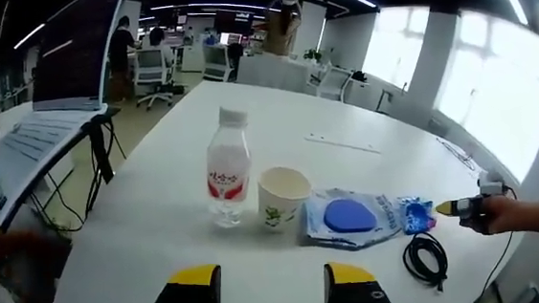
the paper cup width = 6.3 centimeters
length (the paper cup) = 9.5 centimeters
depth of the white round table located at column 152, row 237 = 24.6 centimeters
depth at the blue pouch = 36.8 centimeters
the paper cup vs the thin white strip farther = The thin white strip
